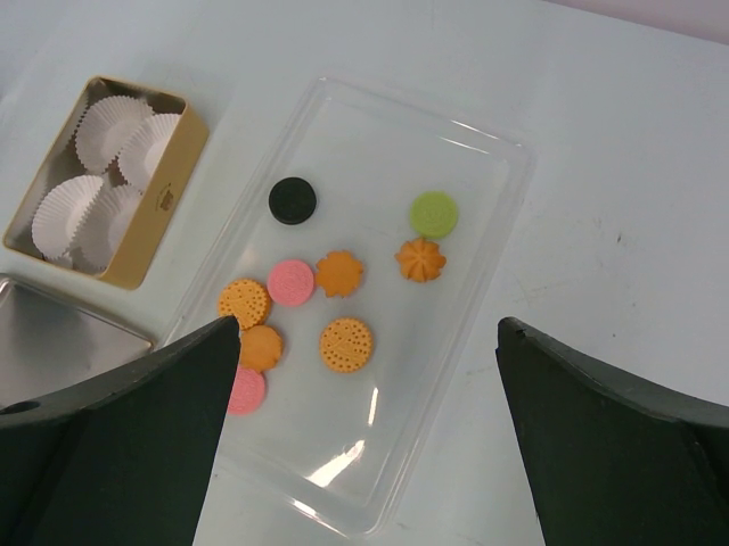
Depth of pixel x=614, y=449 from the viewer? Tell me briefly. That's 7.8 cm.
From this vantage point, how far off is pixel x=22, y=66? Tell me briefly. 51.1 cm, roughly.
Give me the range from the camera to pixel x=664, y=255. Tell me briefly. Maybe 39.4 cm.
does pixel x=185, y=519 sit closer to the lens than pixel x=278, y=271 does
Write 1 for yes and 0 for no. 1
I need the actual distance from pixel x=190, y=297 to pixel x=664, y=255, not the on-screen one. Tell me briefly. Looks like 43.6 cm.
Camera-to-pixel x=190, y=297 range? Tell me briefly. Looks like 42.2 cm.
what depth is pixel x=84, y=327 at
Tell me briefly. Approximately 42.3 cm.
